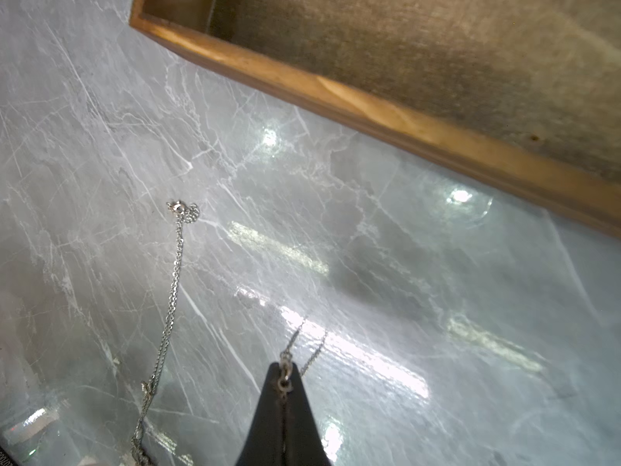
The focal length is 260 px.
**Question:** At what distance from the camera does the surface at [217, 337] appear? Answer in centimetres. A rough figure will do.
**Answer:** 16

**Question:** At what distance from the camera does the surface at [52, 21] appear? Answer in centimetres. A rough figure will do.
**Answer:** 15

**Question:** At what distance from the camera does the surface at [476, 265] appear? Answer in centimetres. A rough figure will do.
**Answer:** 11

